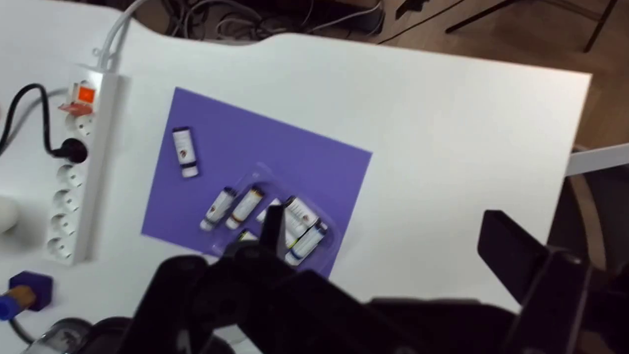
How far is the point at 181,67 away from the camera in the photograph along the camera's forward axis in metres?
0.56

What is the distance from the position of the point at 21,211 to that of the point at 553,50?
1558 mm

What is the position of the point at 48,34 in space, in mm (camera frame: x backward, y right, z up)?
(-548, -397, 212)

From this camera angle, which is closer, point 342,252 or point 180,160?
point 180,160

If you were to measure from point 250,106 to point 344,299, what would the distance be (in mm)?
514

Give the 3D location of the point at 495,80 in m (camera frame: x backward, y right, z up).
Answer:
(-0.564, 0.281, 0.150)

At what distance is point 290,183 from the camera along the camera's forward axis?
1.948ft

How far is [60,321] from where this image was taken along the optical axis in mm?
645

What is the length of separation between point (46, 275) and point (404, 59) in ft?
2.30

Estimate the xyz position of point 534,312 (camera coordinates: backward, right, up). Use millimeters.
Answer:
(-83, 51, -31)

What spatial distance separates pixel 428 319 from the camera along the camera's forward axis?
0.09m

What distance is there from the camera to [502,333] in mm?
85

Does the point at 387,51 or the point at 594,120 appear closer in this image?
the point at 387,51

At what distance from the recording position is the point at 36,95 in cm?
56.6

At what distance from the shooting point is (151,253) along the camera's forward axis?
623mm

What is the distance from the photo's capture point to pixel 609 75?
4.207ft

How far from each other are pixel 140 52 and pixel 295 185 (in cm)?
31.1

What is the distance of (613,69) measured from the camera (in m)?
1.28

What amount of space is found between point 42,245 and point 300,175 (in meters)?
0.46

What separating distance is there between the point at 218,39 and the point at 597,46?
1.30 metres

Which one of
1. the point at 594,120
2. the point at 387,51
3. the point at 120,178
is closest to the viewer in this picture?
the point at 387,51

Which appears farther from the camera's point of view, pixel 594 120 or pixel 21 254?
pixel 594 120

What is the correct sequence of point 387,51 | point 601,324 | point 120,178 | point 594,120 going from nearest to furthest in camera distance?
point 601,324, point 387,51, point 120,178, point 594,120
